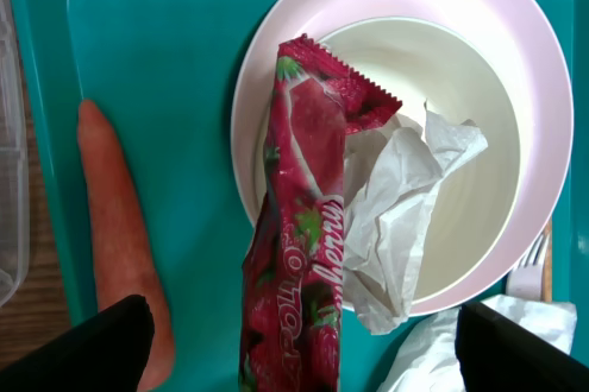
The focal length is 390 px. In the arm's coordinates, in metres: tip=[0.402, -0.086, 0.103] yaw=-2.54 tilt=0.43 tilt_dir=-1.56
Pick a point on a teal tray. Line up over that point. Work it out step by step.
Teal tray: pixel (146, 58)
Where the gripper would land: (302, 315)
Gap right in the picture ≈ -0.048 m
Gap up in the picture ≈ 0.079 m
Picture right, in the arm's axes = (cos(yaw), sin(yaw)) = (cos(-2.54), sin(-2.54)) = (-0.824, -0.566)
Picture up, in the arm's axes = (-sin(yaw), cos(yaw)) = (0.566, -0.824)
Move = gap right × picture right + gap up × picture up = -0.048 × (-0.824, -0.566) + 0.079 × (0.566, -0.824) = (0.084, -0.038) m
Goal = tip + move = (0.402, -0.086) + (0.084, -0.038) = (0.486, -0.124) m
Length of the move = √(0.084² + (-0.038)²) = 0.092 m
Lined up before the move (within 0.02 m)? 0.092 ≥ 0.02, so no
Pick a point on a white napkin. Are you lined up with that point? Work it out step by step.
White napkin: pixel (398, 166)
Where the gripper would land: (302, 315)
Gap right in the picture ≈ 0.041 m
Gap up in the picture ≈ 0.034 m
Picture right, in the arm's axes = (cos(yaw), sin(yaw)) = (cos(-2.54), sin(-2.54)) = (-0.824, -0.566)
Picture up, in the arm's axes = (-sin(yaw), cos(yaw)) = (0.566, -0.824)
Move = gap right × picture right + gap up × picture up = 0.041 × (-0.824, -0.566) + 0.034 × (0.566, -0.824) = (-0.015, -0.051) m
Goal = tip + move = (0.402, -0.086) + (-0.015, -0.051) = (0.387, -0.137) m
Length of the move = √((-0.015)² + (-0.051)²) = 0.053 m
Lined up (within 0.02 m)? 0.053 ≥ 0.02, so no
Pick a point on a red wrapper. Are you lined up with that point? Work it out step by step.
Red wrapper: pixel (330, 105)
Where the gripper would land: (302, 315)
Gap right in the picture ≈ 0.017 m
Gap up in the picture ≈ 0.054 m
Picture right, in the arm's axes = (cos(yaw), sin(yaw)) = (cos(-2.54), sin(-2.54)) = (-0.824, -0.566)
Picture up, in the arm's axes = (-sin(yaw), cos(yaw)) = (0.566, -0.824)
Move = gap right × picture right + gap up × picture up = 0.017 × (-0.824, -0.566) + 0.054 × (0.566, -0.824) = (0.017, -0.054) m
Goal = tip + move = (0.402, -0.086) + (0.017, -0.054) = (0.419, -0.140) m
Length of the move = √(0.017² + (-0.054)²) = 0.057 m
Lined up (within 0.02 m)? 0.057 ≥ 0.02, so no
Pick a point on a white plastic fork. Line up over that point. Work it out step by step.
White plastic fork: pixel (525, 278)
Where the gripper would land: (302, 315)
Gap right in the picture ≈ 0.166 m
Gap up in the picture ≈ -0.040 m (measured parallel to the ground, though from here the point appears above the landing spot)
Picture right, in the arm's axes = (cos(yaw), sin(yaw)) = (cos(-2.54), sin(-2.54)) = (-0.824, -0.566)
Picture up, in the arm's axes = (-sin(yaw), cos(yaw)) = (0.566, -0.824)
Move = gap right × picture right + gap up × picture up = 0.166 × (-0.824, -0.566) + (-0.040) × (0.566, -0.824) = (-0.159, -0.061) m
Goal = tip + move = (0.402, -0.086) + (-0.159, -0.061) = (0.243, -0.147) m
Length of the move = √((-0.159)² + (-0.061)²) = 0.170 m
Lined up before the move (within 0.02 m)? 0.170 ≥ 0.02, so no
